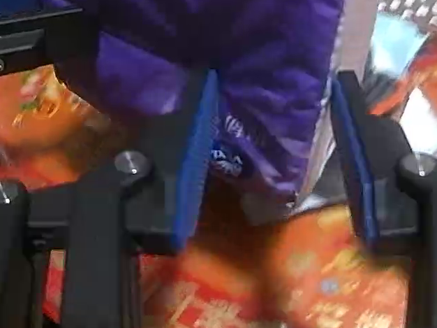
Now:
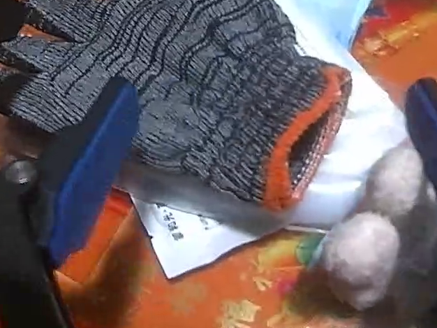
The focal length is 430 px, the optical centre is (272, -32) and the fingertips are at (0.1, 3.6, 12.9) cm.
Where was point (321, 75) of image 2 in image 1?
[384, 93]
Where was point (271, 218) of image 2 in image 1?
[333, 192]
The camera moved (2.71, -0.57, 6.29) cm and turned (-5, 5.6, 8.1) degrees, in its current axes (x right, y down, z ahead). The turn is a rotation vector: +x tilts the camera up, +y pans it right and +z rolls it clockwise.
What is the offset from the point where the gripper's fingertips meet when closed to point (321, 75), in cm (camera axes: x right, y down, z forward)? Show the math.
Same point in image 1: (384, 93)
Lens distortion: too large to triangulate
Depth by eye ≈ 14.8 cm
Right of the camera = (x - centre x) × depth / focal length = (321 - 272) × 14.8 / 430 = 1.7 cm
Down from the camera = (y - centre y) × depth / focal length = (75 - (-32)) × 14.8 / 430 = 3.7 cm
Offset = (right, down, depth) - fingertips = (1.7, 3.7, 14.8) - (0.1, 3.6, 12.9) = (1.6, 0.1, 1.9) cm
If I closed now, would that point be between the fingertips? no
